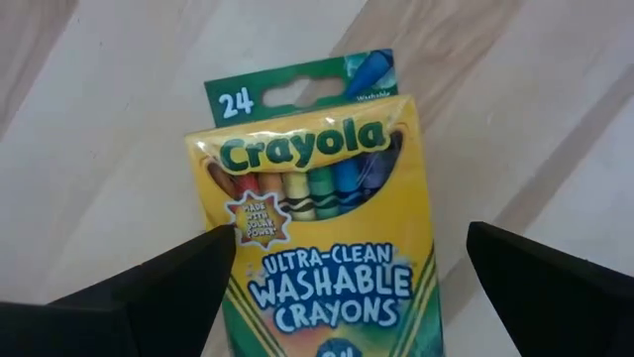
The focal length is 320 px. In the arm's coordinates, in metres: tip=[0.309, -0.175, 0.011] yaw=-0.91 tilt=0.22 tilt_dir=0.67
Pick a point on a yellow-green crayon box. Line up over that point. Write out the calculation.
Yellow-green crayon box: at (322, 199)
Going straight down, the gripper lands at: (349, 237)
Gap right in the image ≈ -0.010 m
Gap up in the image ≈ 0.015 m
Image right, in the arm's axes = (cos(yaw), sin(yaw)) = (cos(-0.91), sin(-0.91)) = (0.614, -0.790)
Image up, in the arm's axes = (-sin(yaw), cos(yaw)) = (0.790, 0.614)
Move = gap right · image right + gap up · image up = -0.010 · (0.614, -0.790) + 0.015 · (0.790, 0.614) = (0.006, 0.017) m
Goal = tip + move = (0.309, -0.175) + (0.006, 0.017) = (0.315, -0.158) m
Distance to move = √(0.006² + 0.017²) = 0.018 m
Lined up already (within 0.02 m)? 0.018 < 0.02, so yes
